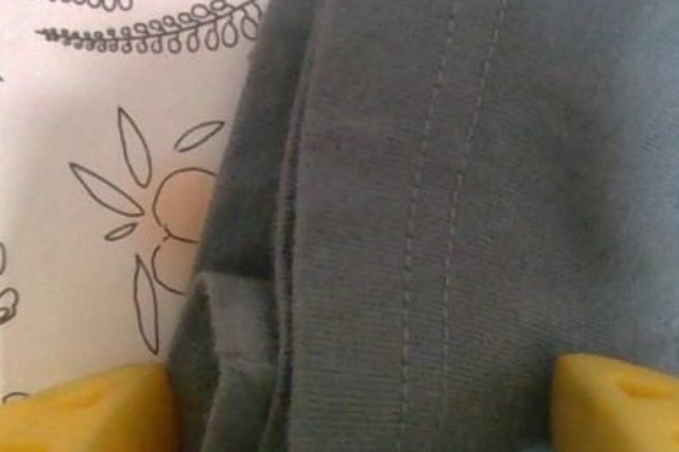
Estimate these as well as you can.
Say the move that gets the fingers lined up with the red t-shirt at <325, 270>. not found
